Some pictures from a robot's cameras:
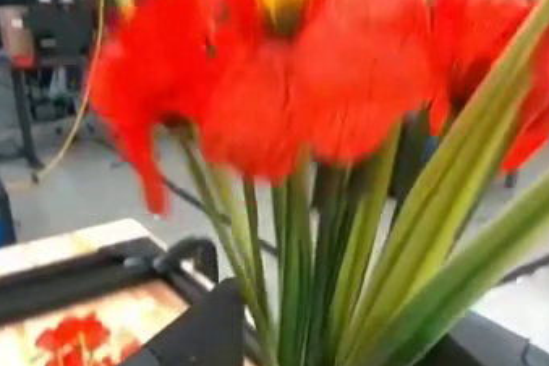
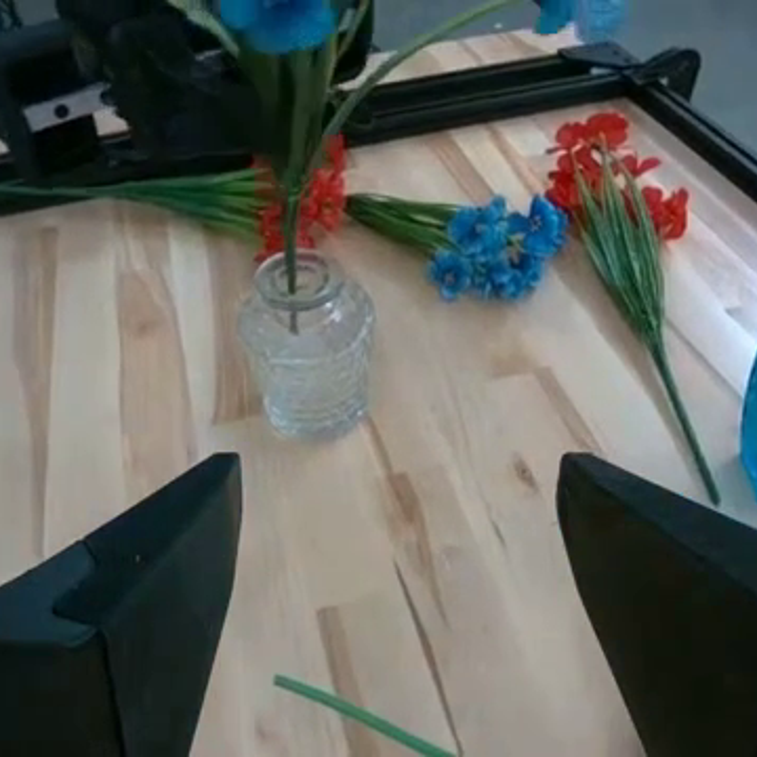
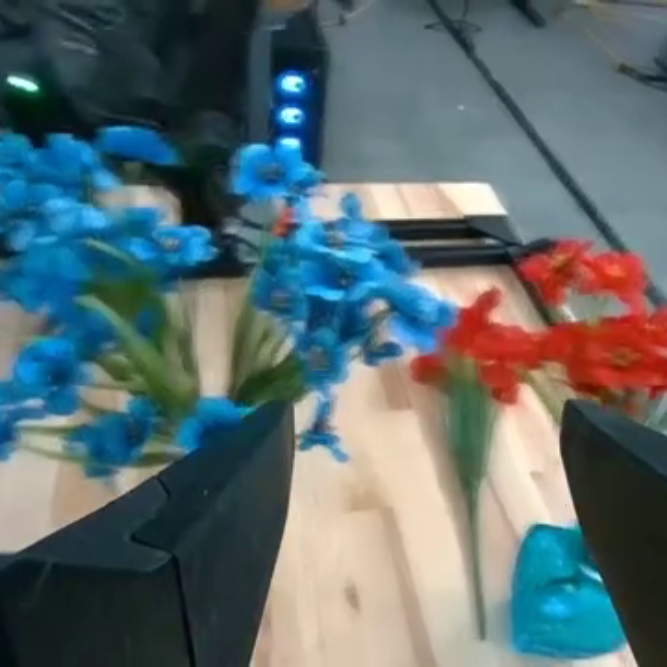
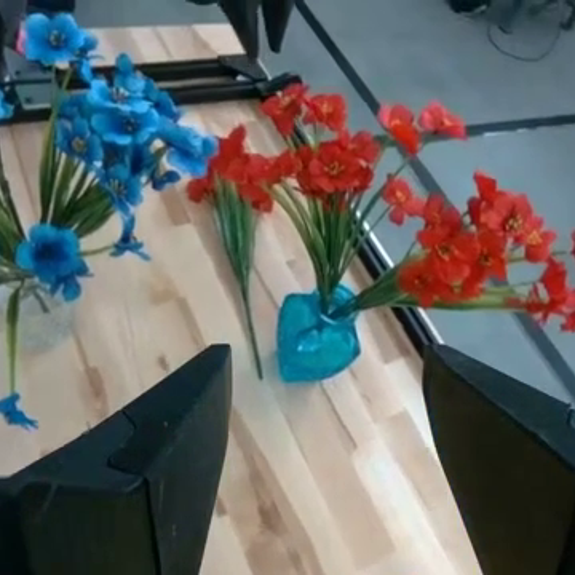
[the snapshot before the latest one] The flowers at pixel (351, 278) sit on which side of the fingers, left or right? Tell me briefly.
left
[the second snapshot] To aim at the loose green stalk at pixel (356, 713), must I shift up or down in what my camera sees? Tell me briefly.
Down.
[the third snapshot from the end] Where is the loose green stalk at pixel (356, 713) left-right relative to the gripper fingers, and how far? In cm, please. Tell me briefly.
0.9 centimeters left, roughly.
